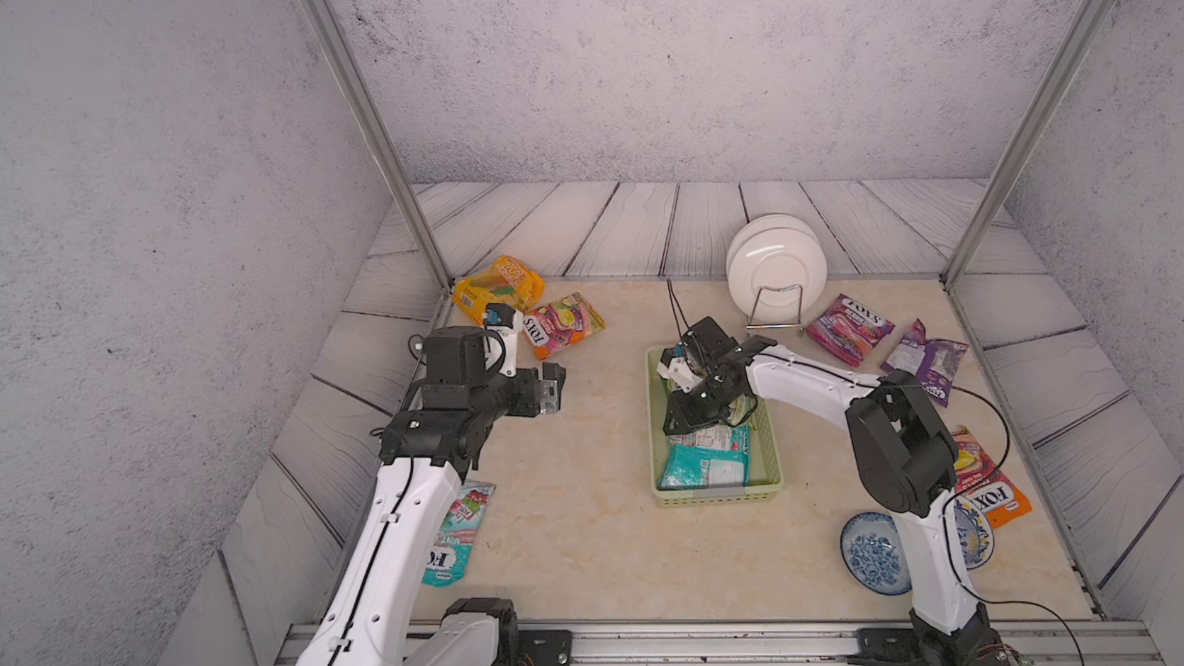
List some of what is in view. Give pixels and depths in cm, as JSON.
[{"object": "pink yellow Fox's candy bag", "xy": [549, 328], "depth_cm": 112.1}, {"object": "yellow orange candy bag", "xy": [509, 282], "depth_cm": 117.4}, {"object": "teal red Fox's fruits bag", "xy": [451, 551], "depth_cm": 82.6}, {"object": "white plate", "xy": [776, 263], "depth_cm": 104.0}, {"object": "pink Fox's berries candy bag", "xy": [847, 330], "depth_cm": 111.0}]
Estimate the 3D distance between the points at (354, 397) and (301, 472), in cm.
15.9
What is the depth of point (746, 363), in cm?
71.0
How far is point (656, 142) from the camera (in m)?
1.011
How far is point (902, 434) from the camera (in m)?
0.591
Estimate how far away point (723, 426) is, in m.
0.957
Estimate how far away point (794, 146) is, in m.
1.016
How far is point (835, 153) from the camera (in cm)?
102.9
